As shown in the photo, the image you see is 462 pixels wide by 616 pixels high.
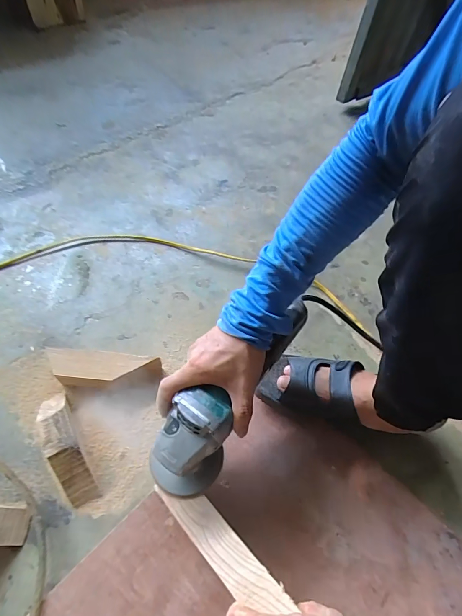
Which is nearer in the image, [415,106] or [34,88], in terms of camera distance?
[415,106]

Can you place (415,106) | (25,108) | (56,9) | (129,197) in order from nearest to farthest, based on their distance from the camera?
(415,106)
(129,197)
(25,108)
(56,9)

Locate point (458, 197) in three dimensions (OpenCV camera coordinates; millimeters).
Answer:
(113, -55, 169)

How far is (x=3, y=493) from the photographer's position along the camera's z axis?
42.3 cm

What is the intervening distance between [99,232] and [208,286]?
0.29 metres

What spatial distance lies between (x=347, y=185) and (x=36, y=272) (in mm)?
609

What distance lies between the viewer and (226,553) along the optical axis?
0.35 metres

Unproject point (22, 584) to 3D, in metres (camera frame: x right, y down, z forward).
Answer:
(-0.246, 0.327, 0.373)

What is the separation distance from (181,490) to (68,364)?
0.26 meters

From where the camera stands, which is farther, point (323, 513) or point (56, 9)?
point (56, 9)

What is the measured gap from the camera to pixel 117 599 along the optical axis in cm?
36.1

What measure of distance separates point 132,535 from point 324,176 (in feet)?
1.56

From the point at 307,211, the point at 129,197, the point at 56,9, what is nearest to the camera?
the point at 307,211

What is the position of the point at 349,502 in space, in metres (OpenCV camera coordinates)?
(0.161, 0.264, 0.437)

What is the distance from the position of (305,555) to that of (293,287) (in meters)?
0.33

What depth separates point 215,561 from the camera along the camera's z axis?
343 mm

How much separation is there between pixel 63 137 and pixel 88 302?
0.63m

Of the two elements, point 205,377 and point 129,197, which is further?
point 129,197

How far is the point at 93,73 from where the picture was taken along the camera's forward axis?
1.26m

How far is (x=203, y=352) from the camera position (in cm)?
37.1

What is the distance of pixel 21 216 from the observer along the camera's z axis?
0.77 m

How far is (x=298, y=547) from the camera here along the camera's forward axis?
15.81 inches

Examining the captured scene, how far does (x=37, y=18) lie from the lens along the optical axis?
1.56 meters
